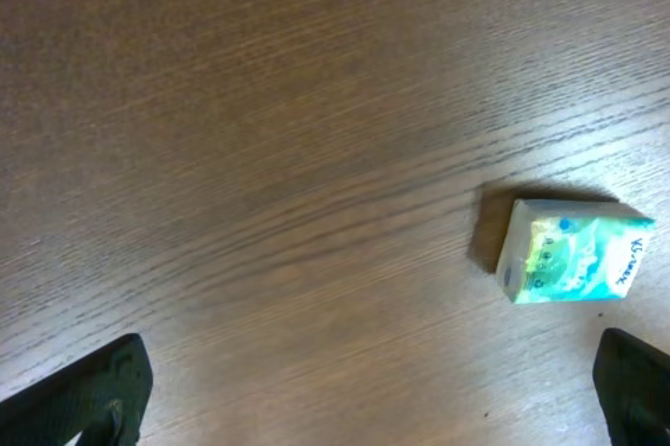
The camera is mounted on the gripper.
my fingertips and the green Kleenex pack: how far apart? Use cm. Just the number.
17.0
